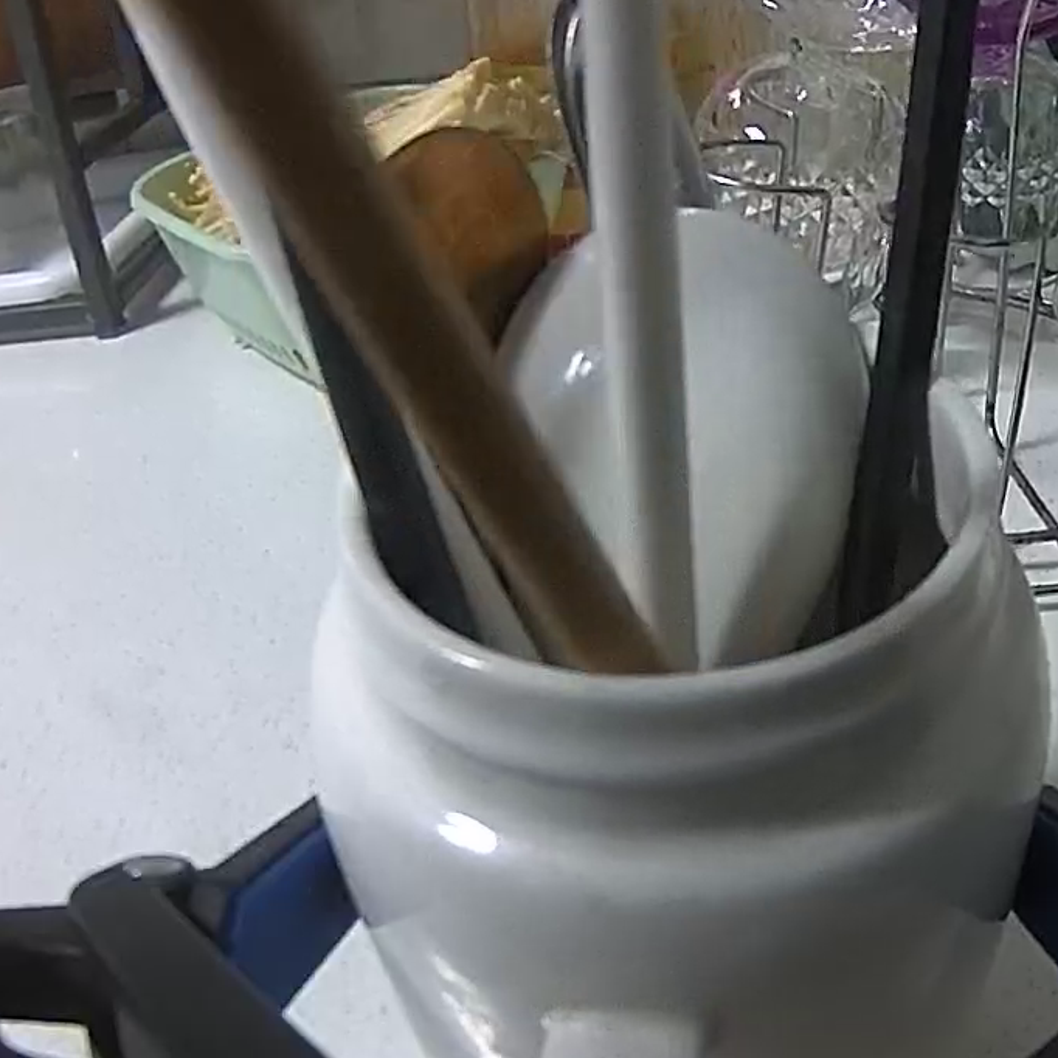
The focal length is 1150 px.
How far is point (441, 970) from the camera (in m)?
0.096
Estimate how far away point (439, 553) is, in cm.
9.0
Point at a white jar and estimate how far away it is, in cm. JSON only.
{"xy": [736, 891], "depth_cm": 8.6}
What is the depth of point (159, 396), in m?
0.371
